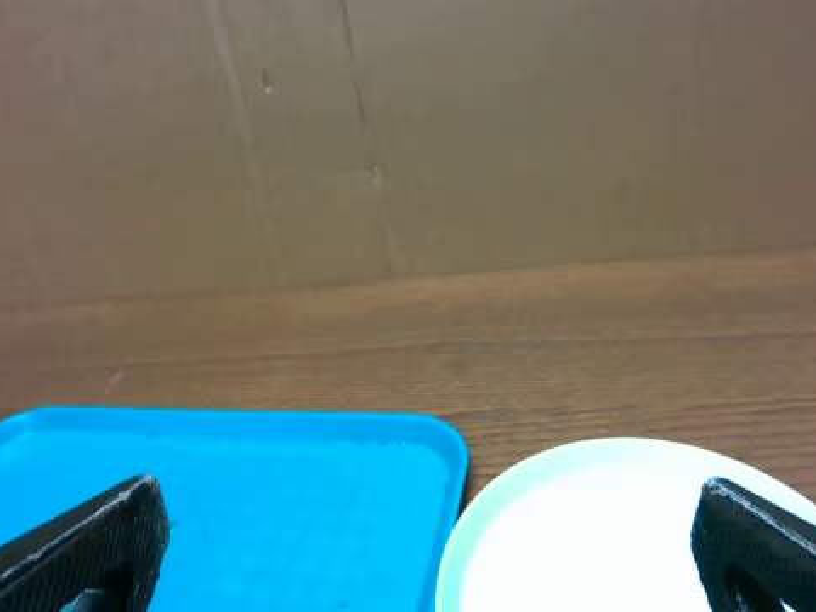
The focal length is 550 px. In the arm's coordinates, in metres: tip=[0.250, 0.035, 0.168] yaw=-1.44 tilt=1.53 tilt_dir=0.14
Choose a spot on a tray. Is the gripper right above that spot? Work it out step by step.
Tray: at (228, 422)
Where the gripper would land: below the picture
Offset right in the picture ≈ -0.178 m
Offset up in the picture ≈ 0.259 m
Picture right, in the arm's axes = (cos(yaw), sin(yaw)) = (cos(-1.44), sin(-1.44)) = (0.130, -0.991)
Picture up, in the arm's axes = (-sin(yaw), cos(yaw)) = (0.991, 0.130)
Move = offset right × picture right + offset up × picture up = -0.178 × (0.130, -0.991) + 0.259 × (0.991, 0.130) = (0.234, 0.210) m
New position = tip + move = (0.250, 0.035) + (0.234, 0.210) = (0.484, 0.245) m
Length of the move = √(0.234² + 0.210²) = 0.314 m
Lined up (within 0.02 m)? 0.314 ≥ 0.02, so no
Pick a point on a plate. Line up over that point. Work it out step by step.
Plate: at (602, 527)
Where the gripper would land: below the picture
Offset right in the picture ≈ 0.066 m
Offset up in the picture ≈ 0.134 m
Picture right, in the arm's axes = (cos(yaw), sin(yaw)) = (cos(-1.44), sin(-1.44)) = (0.130, -0.991)
Picture up, in the arm's axes = (-sin(yaw), cos(yaw)) = (0.991, 0.130)
Move = offset right × picture right + offset up × picture up = 0.066 × (0.130, -0.991) + 0.134 × (0.991, 0.130) = (0.141, -0.048) m
New position = tip + move = (0.250, 0.035) + (0.141, -0.048) = (0.391, -0.013) m
Length of the move = √(0.141² + (-0.048)²) = 0.149 m
Lined up before the move (within 0.02 m)? 0.149 ≥ 0.02, so no
